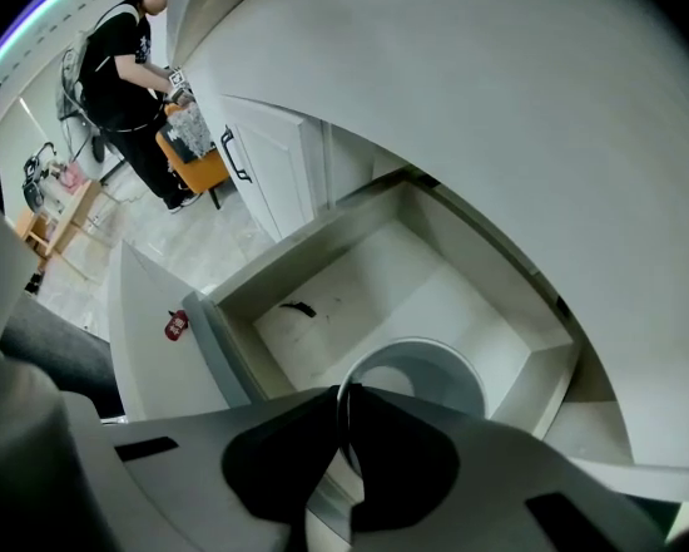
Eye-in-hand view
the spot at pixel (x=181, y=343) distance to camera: 0.080 meters.
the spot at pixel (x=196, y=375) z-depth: 0.075 meters.
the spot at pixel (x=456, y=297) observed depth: 0.181 meters.
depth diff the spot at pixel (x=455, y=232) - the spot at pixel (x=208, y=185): -0.675 meters.
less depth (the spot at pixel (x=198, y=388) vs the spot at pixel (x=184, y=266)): The spot at pixel (x=198, y=388).
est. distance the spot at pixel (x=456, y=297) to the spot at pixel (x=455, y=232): 0.068 meters.
